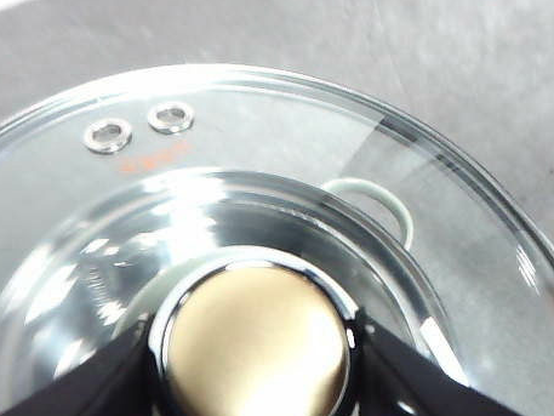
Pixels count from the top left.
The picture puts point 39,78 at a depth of 585 millimetres.
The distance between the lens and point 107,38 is 632 millimetres.
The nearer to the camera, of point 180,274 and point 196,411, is point 196,411.
